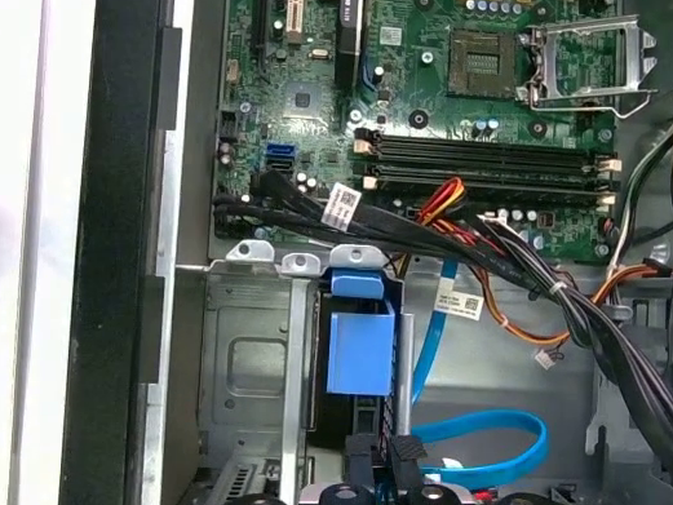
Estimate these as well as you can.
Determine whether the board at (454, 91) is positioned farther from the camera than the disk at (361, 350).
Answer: yep
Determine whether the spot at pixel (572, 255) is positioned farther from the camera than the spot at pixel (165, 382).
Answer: yep
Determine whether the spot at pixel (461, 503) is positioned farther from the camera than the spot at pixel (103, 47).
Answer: nope
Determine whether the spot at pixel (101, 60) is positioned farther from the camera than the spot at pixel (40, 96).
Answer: nope
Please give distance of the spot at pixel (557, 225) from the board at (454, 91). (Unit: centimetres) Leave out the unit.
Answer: 10.4
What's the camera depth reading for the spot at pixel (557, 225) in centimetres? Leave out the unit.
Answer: 31.3
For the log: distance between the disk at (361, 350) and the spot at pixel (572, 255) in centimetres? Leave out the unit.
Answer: 20.4
